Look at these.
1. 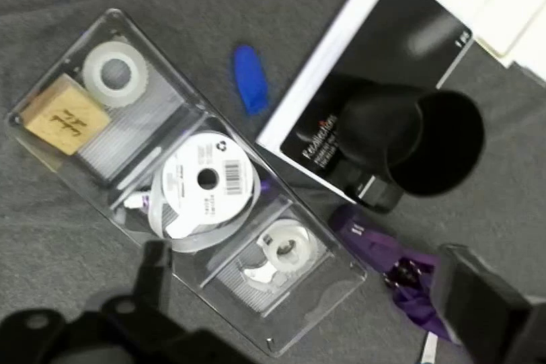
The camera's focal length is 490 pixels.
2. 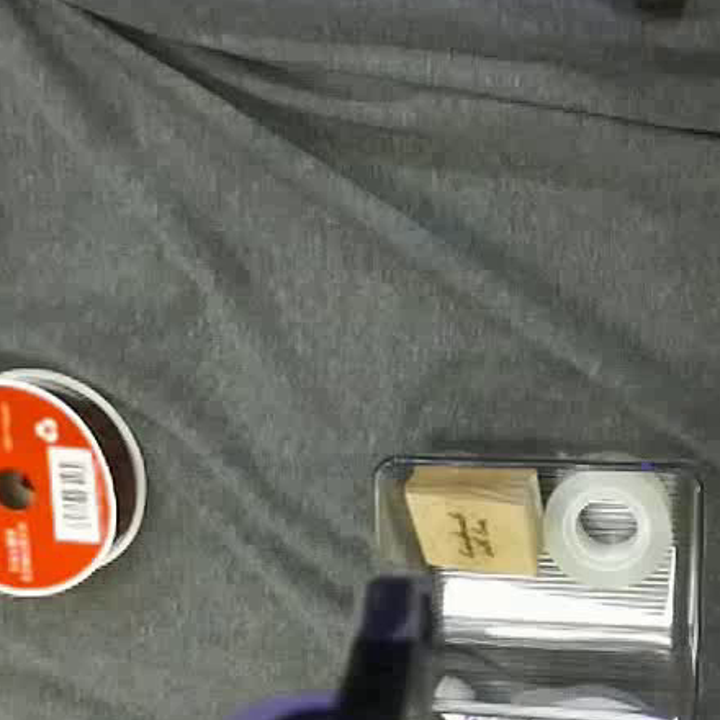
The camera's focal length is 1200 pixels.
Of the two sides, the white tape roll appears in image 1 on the left.
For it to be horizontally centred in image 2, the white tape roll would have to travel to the left.
